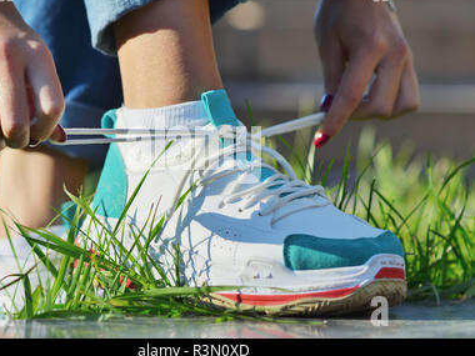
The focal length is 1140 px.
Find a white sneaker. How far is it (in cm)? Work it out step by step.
Position in the image: (246, 222)
Edge pixels: (106, 158), (404, 295)
Apparent span = √((404 - 106)² + (295 - 158)²) = 328 px
Actual span ≈ 22.2 cm
Depth = focal length × actual span / apparent span = 1140 × 22.2 / 328 = 77.2 cm
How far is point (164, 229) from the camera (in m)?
0.79
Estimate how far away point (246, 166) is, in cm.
79.3
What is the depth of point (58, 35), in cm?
99.9
